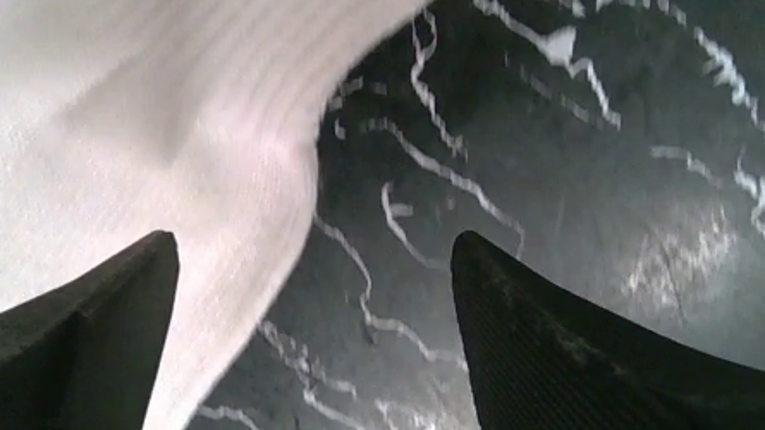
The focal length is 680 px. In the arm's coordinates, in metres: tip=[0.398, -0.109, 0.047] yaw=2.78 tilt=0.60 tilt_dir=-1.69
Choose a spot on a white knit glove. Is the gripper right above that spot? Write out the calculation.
White knit glove: at (121, 64)
Spot straight below the gripper: (336, 199)
Gap right in the image ~ -0.054 m
Gap up in the image ~ 0.036 m
Image right, in the arm's axes = (cos(yaw), sin(yaw)) = (cos(2.78), sin(2.78)) = (-0.935, 0.354)
Image up, in the arm's axes = (-sin(yaw), cos(yaw)) = (-0.354, -0.935)
Move = gap right * image right + gap up * image up = -0.054 * (-0.935, 0.354) + 0.036 * (-0.354, -0.935) = (0.038, -0.053) m
New position = tip + move = (0.398, -0.109) + (0.038, -0.053) = (0.436, -0.162) m
Length of the move = sqrt(0.038**2 + (-0.053)**2) = 0.065 m
Lined up (within 0.02 m)? 0.065 >= 0.02, so no
